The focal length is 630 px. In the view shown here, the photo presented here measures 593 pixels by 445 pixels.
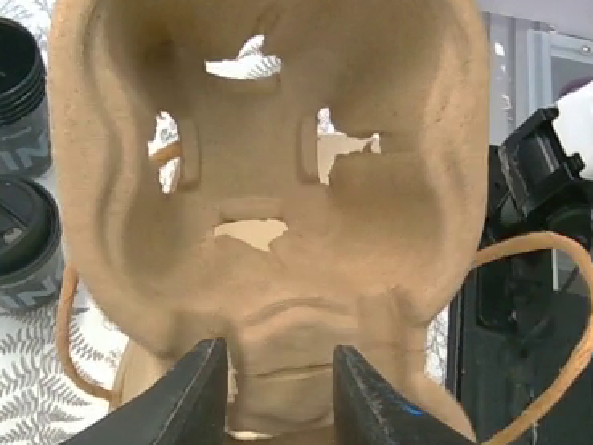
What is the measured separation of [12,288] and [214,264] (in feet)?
1.108

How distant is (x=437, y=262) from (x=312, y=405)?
4.8cm

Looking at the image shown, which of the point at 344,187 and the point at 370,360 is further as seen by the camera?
the point at 344,187

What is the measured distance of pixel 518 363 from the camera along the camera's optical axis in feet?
1.780

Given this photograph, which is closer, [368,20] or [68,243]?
[68,243]

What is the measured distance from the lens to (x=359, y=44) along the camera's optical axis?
0.171 m

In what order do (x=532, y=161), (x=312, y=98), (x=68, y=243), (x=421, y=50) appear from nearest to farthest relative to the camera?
(x=68, y=243) → (x=421, y=50) → (x=312, y=98) → (x=532, y=161)

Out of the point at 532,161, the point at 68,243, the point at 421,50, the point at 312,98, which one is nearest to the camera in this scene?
the point at 68,243

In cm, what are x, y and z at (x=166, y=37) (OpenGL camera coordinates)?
(-3.3, 4.6, -16.1)

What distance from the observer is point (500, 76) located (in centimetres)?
71.5

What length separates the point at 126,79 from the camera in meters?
0.140

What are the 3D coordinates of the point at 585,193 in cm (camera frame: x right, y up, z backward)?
(21.9, 2.2, -48.4)

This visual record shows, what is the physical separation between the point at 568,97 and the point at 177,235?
39.9 cm

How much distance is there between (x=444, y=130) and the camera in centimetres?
15.9

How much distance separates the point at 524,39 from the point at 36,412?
0.647 m

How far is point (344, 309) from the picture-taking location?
153 millimetres

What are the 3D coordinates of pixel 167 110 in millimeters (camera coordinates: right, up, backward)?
(-35, 30, -172)

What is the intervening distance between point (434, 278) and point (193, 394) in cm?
7.9

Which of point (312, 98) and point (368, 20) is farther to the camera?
point (312, 98)

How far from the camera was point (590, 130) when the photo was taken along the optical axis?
0.457 meters

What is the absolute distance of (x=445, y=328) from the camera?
552mm

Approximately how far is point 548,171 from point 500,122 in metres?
0.215

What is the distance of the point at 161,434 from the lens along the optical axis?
8.6 centimetres
